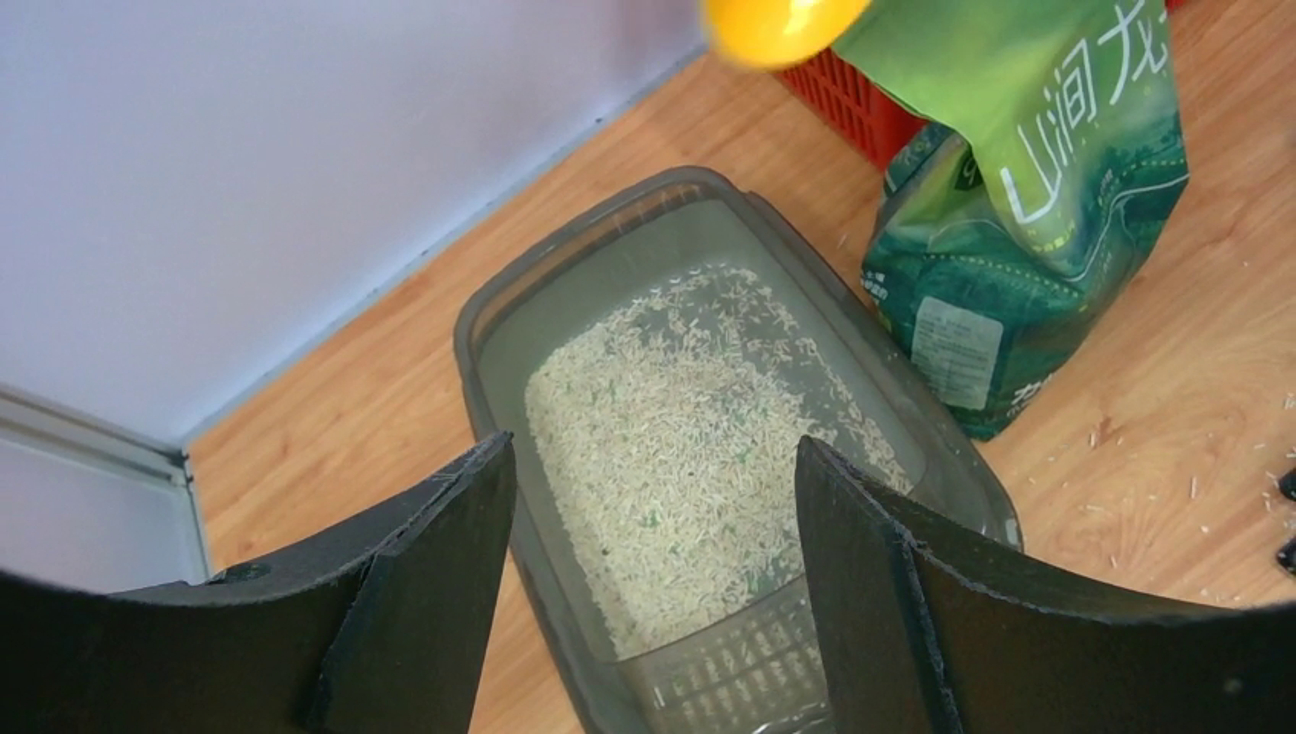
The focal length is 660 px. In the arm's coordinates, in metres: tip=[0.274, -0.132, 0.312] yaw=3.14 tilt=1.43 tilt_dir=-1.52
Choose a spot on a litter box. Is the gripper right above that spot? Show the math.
Litter box: pixel (682, 230)
Going straight down, the gripper lands at: (820, 642)
Error right in the image ≈ -0.060 m
Error up in the image ≈ 0.281 m
Image right, in the arm's axes = (cos(yaw), sin(yaw)) = (cos(3.14), sin(3.14)) = (-1.000, 0.002)
Image up, in the arm's axes = (-sin(yaw), cos(yaw)) = (-0.002, -1.000)
Move = error right × image right + error up × image up = -0.060 × (-1.000, 0.002) + 0.281 × (-0.002, -1.000) = (0.059, -0.281) m
New position = tip + move = (0.274, -0.132) + (0.059, -0.281) = (0.333, -0.413) m
Length of the move = √(0.059² + (-0.281)²) = 0.287 m
Lined up (within 0.02 m)? 0.287 ≥ 0.02, so no
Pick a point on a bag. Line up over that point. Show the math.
Bag: pixel (1036, 182)
Going straight down, the gripper lands at: (820, 642)
Error right in the image ≈ 0.132 m
Error up in the image ≈ 0.151 m
Image right, in the arm's axes = (cos(yaw), sin(yaw)) = (cos(3.14), sin(3.14)) = (-1.000, 0.002)
Image up, in the arm's axes = (-sin(yaw), cos(yaw)) = (-0.002, -1.000)
Move = error right × image right + error up × image up = 0.132 × (-1.000, 0.002) + 0.151 × (-0.002, -1.000) = (-0.132, -0.151) m
New position = tip + move = (0.274, -0.132) + (-0.132, -0.151) = (0.142, -0.283) m
Length of the move = √((-0.132)² + (-0.151)²) = 0.201 m
Lined up to begin with (within 0.02 m)? 0.201 ≥ 0.02, so no
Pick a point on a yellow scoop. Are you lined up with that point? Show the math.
Yellow scoop: pixel (767, 31)
Going straight down, the gripper lands at: (820, 642)
Error right in the image ≈ 0.037 m (as if seen from straight overhead; perspective puts the point's pixel left of the landing spot)
Error up in the image ≈ 0.151 m
Image right, in the arm's axes = (cos(yaw), sin(yaw)) = (cos(3.14), sin(3.14)) = (-1.000, 0.002)
Image up, in the arm's axes = (-sin(yaw), cos(yaw)) = (-0.002, -1.000)
Move = error right × image right + error up × image up = 0.037 × (-1.000, 0.002) + 0.151 × (-0.002, -1.000) = (-0.037, -0.151) m
New position = tip + move = (0.274, -0.132) + (-0.037, -0.151) = (0.237, -0.283) m
Length of the move = √((-0.037)² + (-0.151)²) = 0.155 m
Lined up (within 0.02 m)? 0.155 ≥ 0.02, so no
